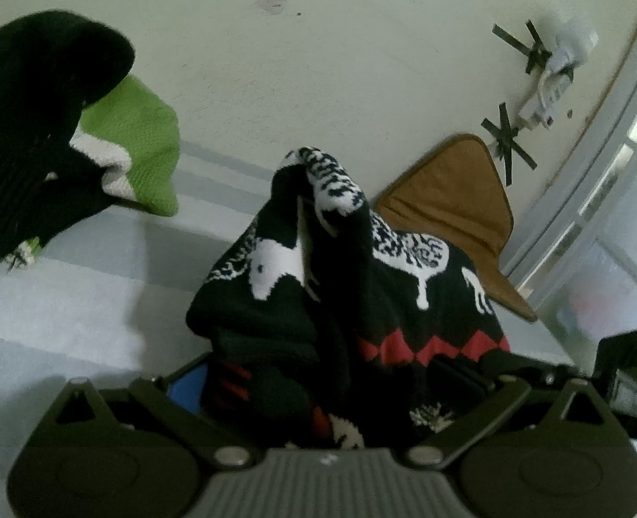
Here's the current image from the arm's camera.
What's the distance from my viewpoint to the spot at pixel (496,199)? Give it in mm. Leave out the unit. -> 651
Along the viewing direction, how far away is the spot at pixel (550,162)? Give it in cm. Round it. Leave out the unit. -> 70
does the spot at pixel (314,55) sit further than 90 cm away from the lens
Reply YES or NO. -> NO
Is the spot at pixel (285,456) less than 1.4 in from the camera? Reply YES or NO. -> NO
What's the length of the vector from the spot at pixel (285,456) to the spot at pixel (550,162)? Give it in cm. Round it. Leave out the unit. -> 96
